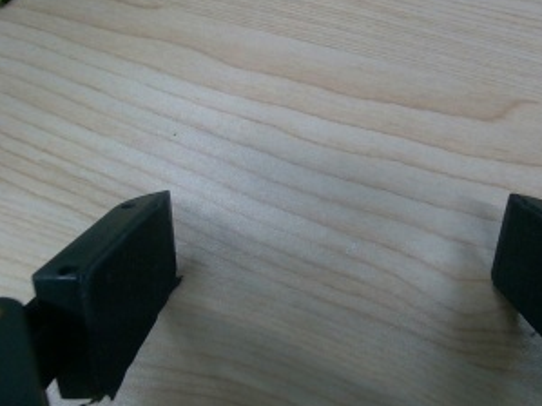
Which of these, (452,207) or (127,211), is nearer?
(127,211)

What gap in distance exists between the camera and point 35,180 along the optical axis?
11.8 centimetres

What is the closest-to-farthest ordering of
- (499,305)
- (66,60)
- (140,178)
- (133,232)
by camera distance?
(133,232)
(499,305)
(140,178)
(66,60)

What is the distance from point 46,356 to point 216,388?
0.042m

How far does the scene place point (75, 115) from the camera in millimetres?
129

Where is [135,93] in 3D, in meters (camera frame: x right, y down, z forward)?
(-0.045, -0.036, 0.132)

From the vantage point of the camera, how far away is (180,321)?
0.097 m

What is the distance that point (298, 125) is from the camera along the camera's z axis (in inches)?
4.79

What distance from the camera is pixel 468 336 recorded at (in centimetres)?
9.1

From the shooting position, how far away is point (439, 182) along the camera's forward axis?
110mm

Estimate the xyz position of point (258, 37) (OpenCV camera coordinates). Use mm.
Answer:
(-4, -60, 141)

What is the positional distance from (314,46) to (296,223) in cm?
6.8

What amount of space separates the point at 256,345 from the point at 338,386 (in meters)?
0.021

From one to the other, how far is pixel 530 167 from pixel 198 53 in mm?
113

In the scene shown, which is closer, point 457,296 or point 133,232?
point 133,232

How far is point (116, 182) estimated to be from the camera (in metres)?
0.116

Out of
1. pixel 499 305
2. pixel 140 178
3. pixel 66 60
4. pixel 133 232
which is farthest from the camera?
pixel 66 60

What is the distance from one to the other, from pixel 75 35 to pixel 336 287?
12.9 centimetres

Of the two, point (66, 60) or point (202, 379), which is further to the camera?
point (66, 60)

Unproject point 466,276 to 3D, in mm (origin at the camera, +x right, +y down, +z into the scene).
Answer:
(50, 19, 98)

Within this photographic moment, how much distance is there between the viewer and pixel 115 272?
67 mm

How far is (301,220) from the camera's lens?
0.107m

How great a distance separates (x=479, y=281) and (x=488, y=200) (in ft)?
0.080
